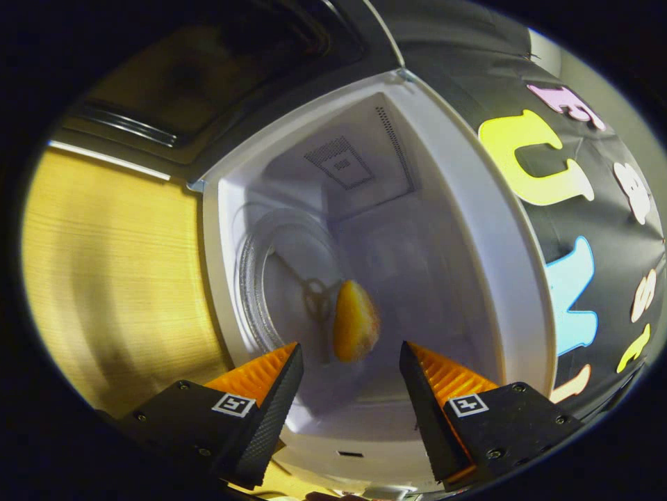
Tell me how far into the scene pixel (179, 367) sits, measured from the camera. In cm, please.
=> 13.9
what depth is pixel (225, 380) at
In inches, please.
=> 3.3
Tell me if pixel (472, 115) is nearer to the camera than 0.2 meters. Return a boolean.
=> false
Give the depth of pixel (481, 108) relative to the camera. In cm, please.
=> 46.0
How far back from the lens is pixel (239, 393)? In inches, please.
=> 2.9
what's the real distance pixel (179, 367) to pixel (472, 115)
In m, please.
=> 0.889
